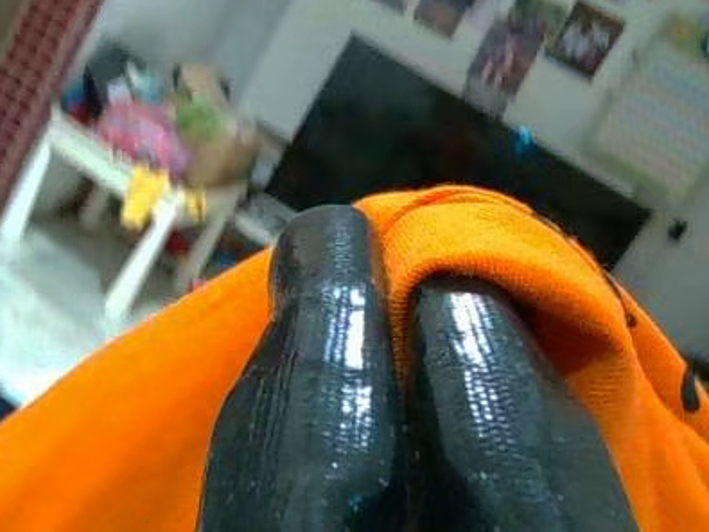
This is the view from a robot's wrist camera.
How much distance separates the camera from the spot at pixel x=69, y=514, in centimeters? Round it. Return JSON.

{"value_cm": 10}

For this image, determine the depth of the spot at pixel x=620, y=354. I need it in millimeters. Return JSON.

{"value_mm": 79}

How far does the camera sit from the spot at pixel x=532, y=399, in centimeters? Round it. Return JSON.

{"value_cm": 6}

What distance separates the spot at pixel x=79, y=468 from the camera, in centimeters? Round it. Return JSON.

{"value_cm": 10}

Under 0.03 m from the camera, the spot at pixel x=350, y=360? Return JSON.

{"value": false}

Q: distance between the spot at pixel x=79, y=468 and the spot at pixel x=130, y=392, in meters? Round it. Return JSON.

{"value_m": 0.01}

